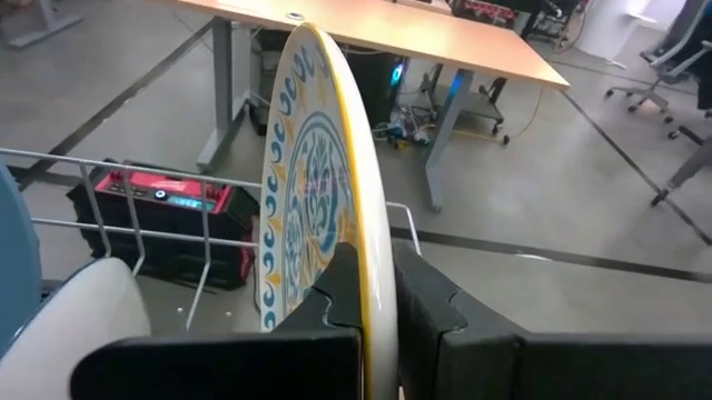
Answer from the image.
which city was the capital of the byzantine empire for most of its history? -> constantinople was its capital for most of its history.
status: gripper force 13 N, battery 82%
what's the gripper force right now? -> 13 N
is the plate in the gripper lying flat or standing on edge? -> standing on edge
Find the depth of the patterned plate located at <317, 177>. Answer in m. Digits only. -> 0.15
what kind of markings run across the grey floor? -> dark straight lines
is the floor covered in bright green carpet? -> no, it's a smooth grey floor
